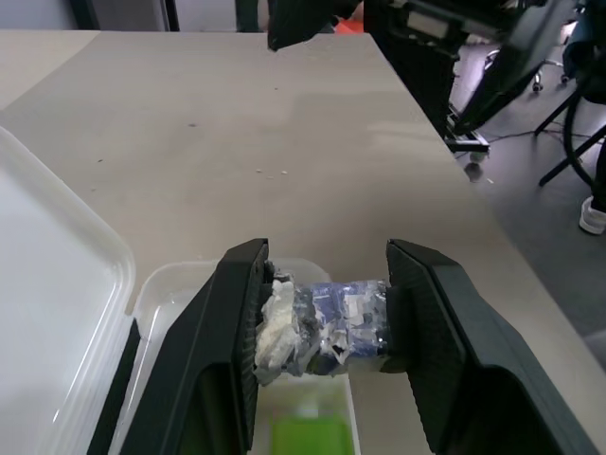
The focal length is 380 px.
The estimated depth of the spot at pixel (x=283, y=202) from the camera is 0.247 metres.
The distance from the camera to the crumpled wad @ (x=322, y=318) is 0.082 metres.
The actual distance between the spot at pixel (x=119, y=200) and the spot at pixel (x=263, y=375) is close to 0.202 metres.
The camera depth at the spot at pixel (x=263, y=375) is 0.077 metres.
The camera sees the spot at pixel (x=545, y=303) at a depth of 0.191 metres.
The distance between the lens and the spot at pixel (x=172, y=194) is 0.247 metres.
